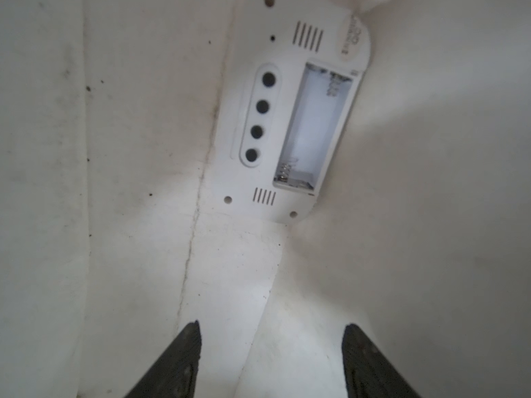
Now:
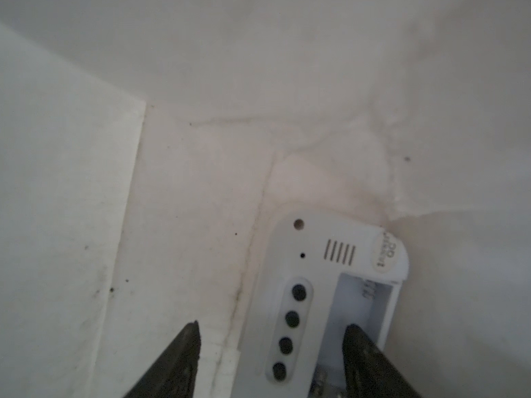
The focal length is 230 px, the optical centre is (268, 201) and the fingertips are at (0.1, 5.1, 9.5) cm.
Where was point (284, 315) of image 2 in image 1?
[255, 103]
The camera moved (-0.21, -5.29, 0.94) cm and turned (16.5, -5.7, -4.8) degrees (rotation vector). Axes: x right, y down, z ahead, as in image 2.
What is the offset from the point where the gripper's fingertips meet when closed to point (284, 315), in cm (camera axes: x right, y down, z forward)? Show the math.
Match in image 1: (255, 103)
Lens distortion: small, but non-square pixels can throw off triangulation
Estimated depth ≈ 9.9 cm
Right of the camera ≈ 0.7 cm
Down from the camera ≈ 4.6 cm
Offset = (right, down, depth) - fingertips = (0.7, 4.6, 9.9) - (0.1, 5.1, 9.5) = (0.6, -0.5, 0.4) cm
Between the fingers? maybe
